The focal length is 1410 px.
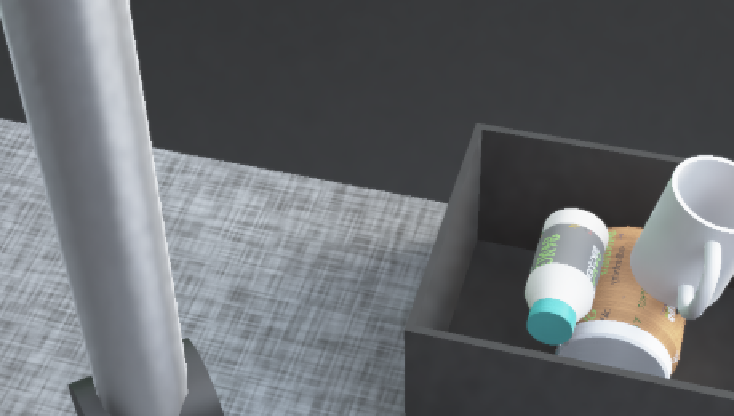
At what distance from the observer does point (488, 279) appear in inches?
42.47

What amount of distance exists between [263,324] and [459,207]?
0.182m

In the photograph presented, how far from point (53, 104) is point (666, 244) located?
0.472 metres

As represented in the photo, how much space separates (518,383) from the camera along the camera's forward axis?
900mm

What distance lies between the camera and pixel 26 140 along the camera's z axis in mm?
1210

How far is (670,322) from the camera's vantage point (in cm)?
95.7

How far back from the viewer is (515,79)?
1380 millimetres

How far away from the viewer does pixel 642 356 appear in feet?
3.086

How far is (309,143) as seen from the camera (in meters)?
1.525

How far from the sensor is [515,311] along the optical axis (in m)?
1.056

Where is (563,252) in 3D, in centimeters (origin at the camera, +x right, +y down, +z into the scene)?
(12.9, 2.9, 93.9)

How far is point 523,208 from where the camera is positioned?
1.069 m

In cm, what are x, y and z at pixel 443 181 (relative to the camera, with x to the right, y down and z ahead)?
(8.1, -2.8, 150.8)

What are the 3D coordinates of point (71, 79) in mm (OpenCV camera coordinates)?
(-122, -53, 579)
